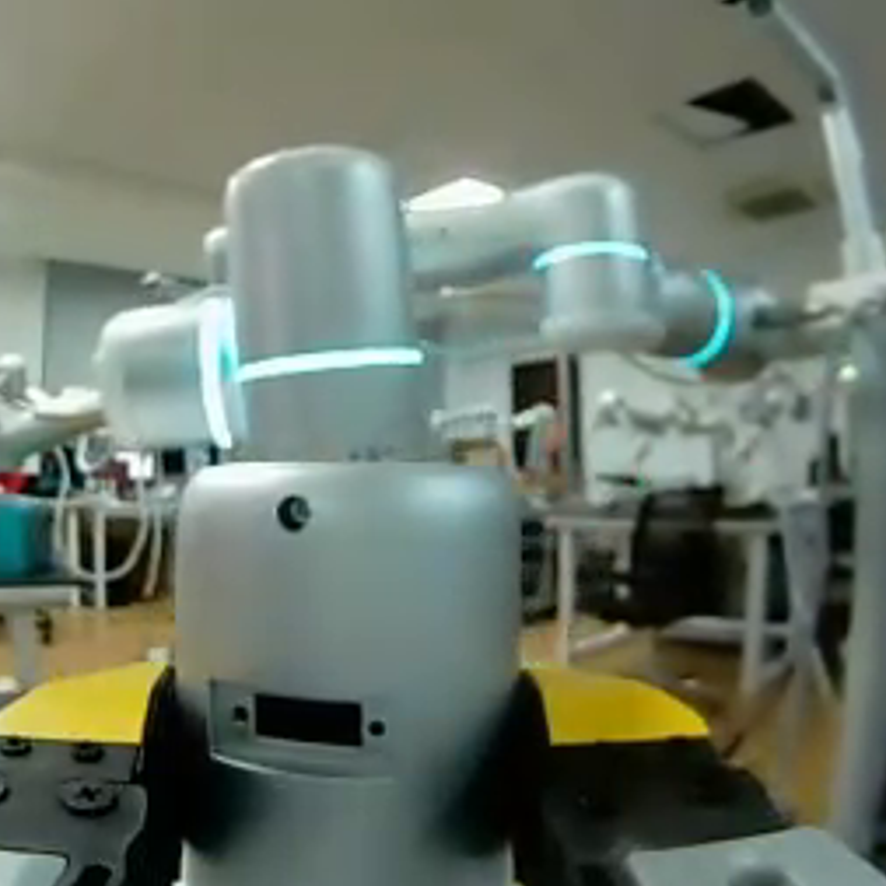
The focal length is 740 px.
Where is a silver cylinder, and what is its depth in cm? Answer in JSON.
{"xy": [330, 369], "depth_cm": 36.1}
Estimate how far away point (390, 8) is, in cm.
254.1
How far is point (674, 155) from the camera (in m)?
3.611
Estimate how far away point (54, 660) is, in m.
3.257
